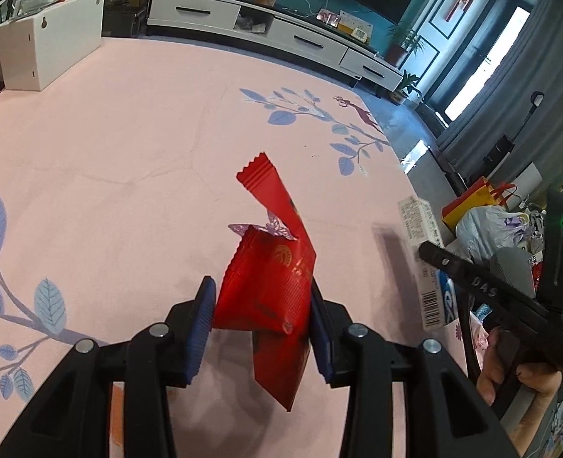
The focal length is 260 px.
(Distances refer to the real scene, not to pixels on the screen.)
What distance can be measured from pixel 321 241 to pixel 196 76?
30.0 centimetres

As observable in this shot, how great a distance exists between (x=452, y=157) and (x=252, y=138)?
7.591 ft

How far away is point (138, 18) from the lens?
965 millimetres

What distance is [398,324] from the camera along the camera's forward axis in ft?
0.75

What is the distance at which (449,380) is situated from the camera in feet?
0.17

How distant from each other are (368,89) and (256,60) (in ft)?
6.36

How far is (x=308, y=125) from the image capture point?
0.35m

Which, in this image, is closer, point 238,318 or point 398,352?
point 398,352

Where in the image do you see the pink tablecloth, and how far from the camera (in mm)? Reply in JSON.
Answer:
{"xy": [101, 160], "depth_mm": 189}

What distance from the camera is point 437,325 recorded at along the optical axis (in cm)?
19.1

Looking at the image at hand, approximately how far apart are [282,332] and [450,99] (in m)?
3.21

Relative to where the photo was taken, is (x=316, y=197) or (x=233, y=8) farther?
(x=233, y=8)

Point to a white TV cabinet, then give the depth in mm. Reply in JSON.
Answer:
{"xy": [279, 31], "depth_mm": 1379}

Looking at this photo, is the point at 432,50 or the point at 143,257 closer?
the point at 143,257

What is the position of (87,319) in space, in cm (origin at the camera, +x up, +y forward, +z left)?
(-6.3, 12.6, 12.7)

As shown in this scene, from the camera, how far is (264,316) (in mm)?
94

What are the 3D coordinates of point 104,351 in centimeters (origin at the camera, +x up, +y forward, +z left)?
(-4.1, 6.1, 5.6)

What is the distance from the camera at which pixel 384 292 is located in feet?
0.80

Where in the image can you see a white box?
[47,48]

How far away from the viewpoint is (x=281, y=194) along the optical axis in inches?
3.81
